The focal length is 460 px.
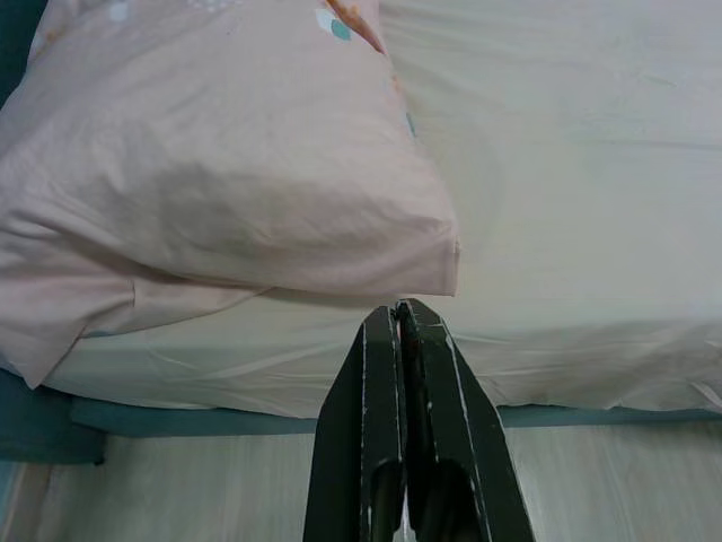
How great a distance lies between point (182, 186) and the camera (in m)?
0.298

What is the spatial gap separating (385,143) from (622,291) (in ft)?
0.821

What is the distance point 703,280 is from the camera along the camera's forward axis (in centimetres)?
41.0

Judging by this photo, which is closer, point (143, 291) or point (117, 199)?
point (117, 199)

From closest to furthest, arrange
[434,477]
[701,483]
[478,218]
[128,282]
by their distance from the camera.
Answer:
[434,477]
[128,282]
[478,218]
[701,483]

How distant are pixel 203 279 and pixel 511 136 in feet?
1.094

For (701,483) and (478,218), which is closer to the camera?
(478,218)

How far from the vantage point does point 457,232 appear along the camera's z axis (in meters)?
0.326

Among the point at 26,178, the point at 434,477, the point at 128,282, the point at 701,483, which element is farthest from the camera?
the point at 701,483

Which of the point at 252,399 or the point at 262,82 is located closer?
the point at 262,82

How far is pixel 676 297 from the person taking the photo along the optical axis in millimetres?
402

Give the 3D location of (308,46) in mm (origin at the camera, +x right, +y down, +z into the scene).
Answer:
(-45, -178, 364)

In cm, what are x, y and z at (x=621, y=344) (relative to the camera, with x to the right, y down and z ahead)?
(23.2, 6.9, 40.7)

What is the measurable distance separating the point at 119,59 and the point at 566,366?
45.9 centimetres

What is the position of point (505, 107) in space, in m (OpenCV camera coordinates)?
(0.152, -0.172, 0.486)

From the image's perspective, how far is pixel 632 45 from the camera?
0.547 m

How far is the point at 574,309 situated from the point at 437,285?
0.448 ft

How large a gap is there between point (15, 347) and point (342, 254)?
0.867 feet

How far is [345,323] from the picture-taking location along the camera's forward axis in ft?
1.277

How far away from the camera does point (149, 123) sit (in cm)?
30.5

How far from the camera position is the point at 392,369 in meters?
0.078

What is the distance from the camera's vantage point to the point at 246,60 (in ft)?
1.120

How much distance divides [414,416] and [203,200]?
0.264 meters
